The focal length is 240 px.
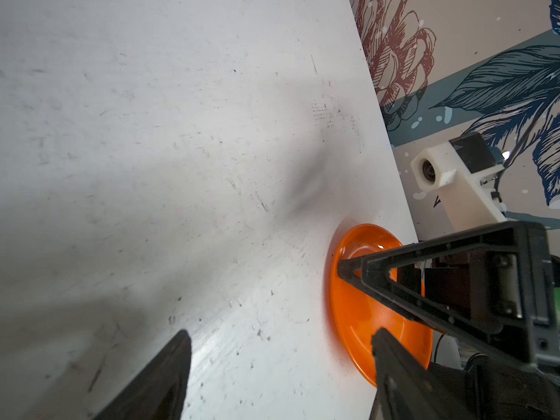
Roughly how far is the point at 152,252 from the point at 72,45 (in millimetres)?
95

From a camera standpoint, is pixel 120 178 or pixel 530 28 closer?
pixel 120 178

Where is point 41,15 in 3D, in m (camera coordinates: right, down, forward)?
(-0.102, -0.078, 0.099)

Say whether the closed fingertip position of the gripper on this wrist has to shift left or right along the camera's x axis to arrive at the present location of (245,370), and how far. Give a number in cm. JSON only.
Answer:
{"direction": "left", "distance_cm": 2.1}

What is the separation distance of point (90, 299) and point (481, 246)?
0.616 ft

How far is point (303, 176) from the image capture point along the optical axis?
22.4 cm

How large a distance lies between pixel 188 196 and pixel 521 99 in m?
0.528

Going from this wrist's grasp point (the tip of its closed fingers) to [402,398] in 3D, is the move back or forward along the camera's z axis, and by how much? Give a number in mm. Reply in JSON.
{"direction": "back", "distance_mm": 18}

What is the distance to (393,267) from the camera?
0.138m

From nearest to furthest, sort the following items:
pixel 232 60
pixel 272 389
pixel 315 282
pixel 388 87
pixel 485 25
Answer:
pixel 272 389 < pixel 232 60 < pixel 315 282 < pixel 485 25 < pixel 388 87

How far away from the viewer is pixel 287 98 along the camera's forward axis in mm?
224

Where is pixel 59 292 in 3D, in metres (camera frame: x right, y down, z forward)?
(-0.085, 0.030, 0.091)

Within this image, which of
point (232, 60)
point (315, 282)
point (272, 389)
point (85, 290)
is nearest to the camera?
point (85, 290)

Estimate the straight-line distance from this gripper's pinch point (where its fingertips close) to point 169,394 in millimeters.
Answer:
42

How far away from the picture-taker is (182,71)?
0.475 feet

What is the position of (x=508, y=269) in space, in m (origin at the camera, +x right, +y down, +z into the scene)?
(0.117, 0.028, 0.120)

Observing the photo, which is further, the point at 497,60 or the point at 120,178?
the point at 497,60

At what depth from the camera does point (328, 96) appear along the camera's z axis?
290mm

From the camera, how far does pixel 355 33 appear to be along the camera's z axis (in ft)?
1.335

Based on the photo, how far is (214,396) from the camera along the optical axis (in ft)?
0.424

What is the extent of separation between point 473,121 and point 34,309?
1.907 feet

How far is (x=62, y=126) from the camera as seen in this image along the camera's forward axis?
0.099 metres

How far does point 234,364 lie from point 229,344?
0.011 meters

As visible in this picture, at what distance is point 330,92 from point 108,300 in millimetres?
298

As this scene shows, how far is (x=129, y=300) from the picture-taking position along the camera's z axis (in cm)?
10.7

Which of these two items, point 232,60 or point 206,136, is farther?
point 232,60

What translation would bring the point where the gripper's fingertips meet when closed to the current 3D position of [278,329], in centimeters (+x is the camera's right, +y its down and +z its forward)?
(-0.1, 3.1, 7.4)
